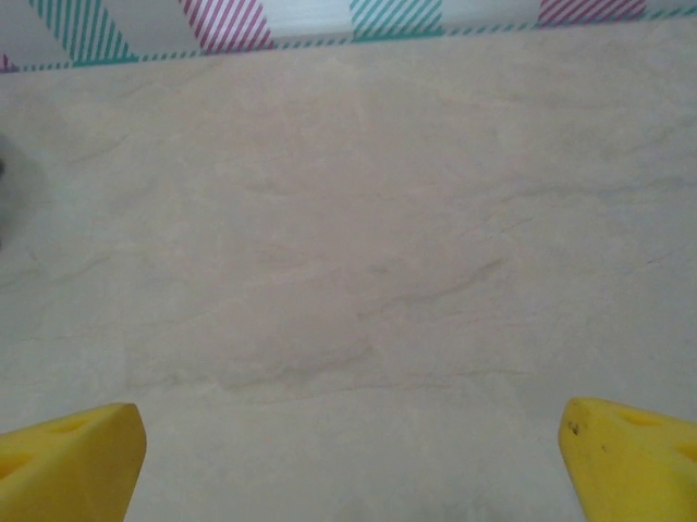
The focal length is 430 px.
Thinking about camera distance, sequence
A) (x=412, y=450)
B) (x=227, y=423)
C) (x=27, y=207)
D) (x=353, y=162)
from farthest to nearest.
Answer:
(x=27, y=207) → (x=353, y=162) → (x=227, y=423) → (x=412, y=450)

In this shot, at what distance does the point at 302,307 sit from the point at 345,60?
25.8 centimetres

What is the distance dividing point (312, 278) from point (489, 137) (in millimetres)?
172

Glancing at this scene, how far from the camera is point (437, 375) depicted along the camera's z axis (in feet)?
0.767

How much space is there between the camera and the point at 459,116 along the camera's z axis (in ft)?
1.106

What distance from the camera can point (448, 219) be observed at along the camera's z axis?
288 millimetres

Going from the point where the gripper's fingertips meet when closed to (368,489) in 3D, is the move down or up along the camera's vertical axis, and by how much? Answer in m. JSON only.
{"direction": "down", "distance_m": 0.077}

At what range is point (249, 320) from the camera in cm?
27.2

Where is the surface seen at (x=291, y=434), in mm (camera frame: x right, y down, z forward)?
(-28, 93, 230)

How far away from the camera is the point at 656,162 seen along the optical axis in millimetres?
283

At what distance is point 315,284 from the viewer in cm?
27.8

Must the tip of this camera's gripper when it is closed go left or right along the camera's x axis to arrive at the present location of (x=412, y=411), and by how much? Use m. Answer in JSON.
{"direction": "right", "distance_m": 0.035}

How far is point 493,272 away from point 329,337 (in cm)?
10.8

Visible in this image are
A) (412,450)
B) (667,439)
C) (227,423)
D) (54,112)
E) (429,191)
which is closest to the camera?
(667,439)

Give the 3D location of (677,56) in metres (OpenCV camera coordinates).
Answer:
(0.262, -0.162, 0.332)

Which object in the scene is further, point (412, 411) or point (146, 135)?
point (146, 135)

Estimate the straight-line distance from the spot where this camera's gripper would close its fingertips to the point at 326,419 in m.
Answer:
0.148

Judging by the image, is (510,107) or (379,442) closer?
(379,442)

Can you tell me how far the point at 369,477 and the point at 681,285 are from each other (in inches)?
7.93

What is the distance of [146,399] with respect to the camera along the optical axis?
0.838ft

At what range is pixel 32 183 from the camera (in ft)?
1.267

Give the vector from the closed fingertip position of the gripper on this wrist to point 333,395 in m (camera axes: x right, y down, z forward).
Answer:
(-0.007, 0.039, 0.145)

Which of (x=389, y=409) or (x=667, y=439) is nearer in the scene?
(x=667, y=439)

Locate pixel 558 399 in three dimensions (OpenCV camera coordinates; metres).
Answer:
(0.110, 0.070, 0.217)

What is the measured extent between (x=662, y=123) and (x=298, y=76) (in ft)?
0.973

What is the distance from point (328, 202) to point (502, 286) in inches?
5.27

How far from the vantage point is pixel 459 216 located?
0.287 metres
